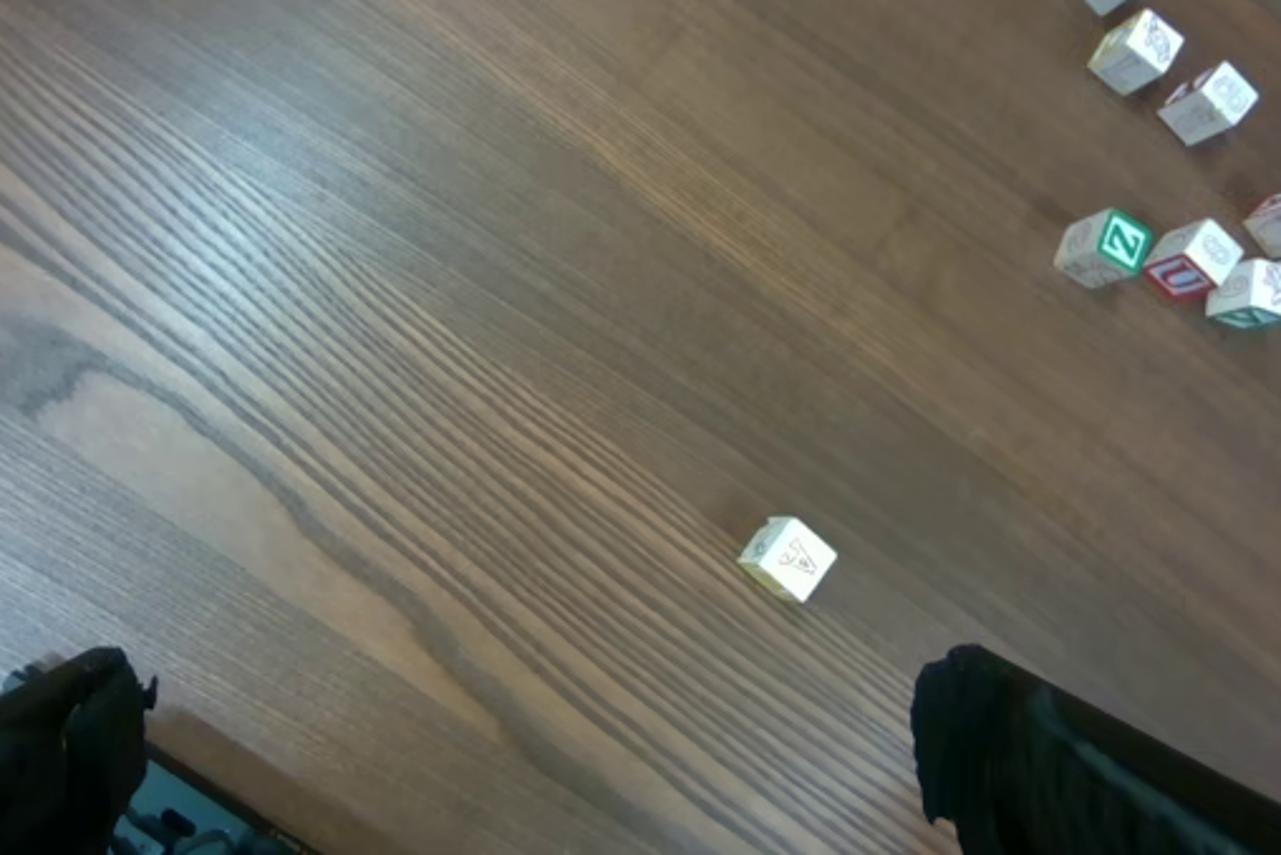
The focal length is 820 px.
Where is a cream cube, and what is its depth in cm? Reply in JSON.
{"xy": [788, 556], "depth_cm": 39.4}
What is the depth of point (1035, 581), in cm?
45.0
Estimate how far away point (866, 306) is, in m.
0.46
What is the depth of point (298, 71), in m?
0.41
